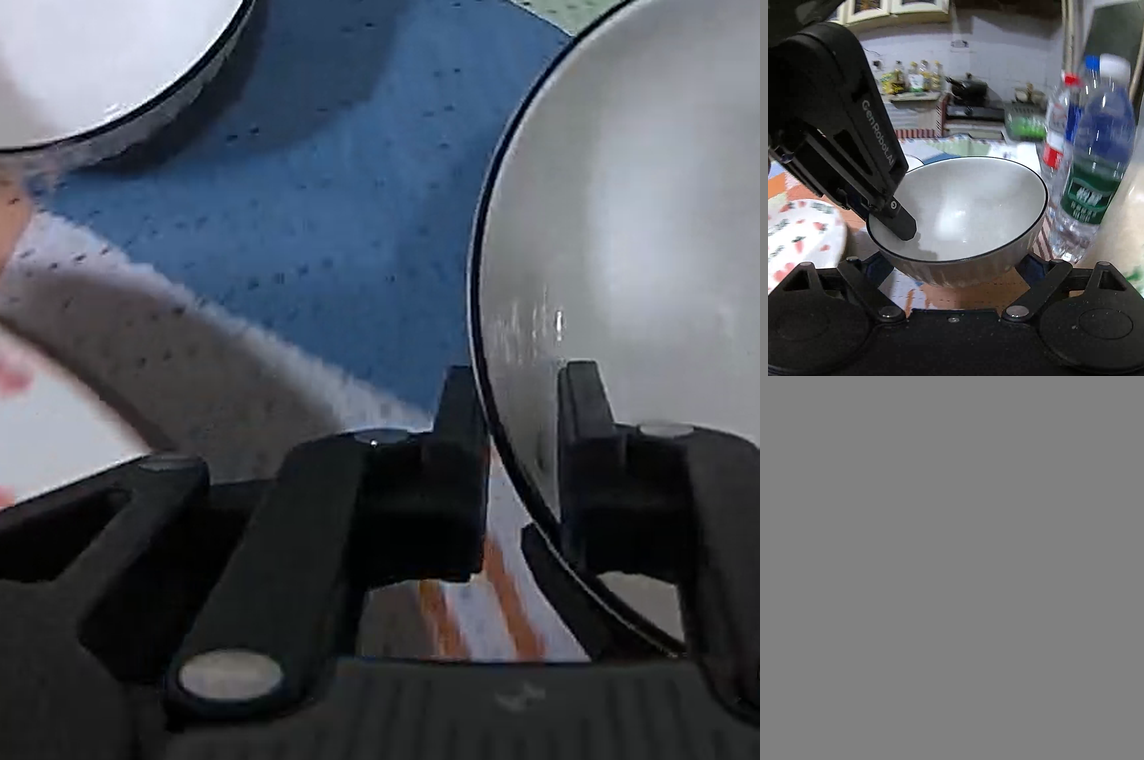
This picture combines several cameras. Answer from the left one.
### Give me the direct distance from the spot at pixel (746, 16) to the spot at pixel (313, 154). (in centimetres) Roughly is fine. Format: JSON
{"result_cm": 13}

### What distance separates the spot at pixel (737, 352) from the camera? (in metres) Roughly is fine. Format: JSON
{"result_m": 0.19}

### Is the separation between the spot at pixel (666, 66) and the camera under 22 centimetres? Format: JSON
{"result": true}

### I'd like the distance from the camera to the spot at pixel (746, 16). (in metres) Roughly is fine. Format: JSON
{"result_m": 0.16}

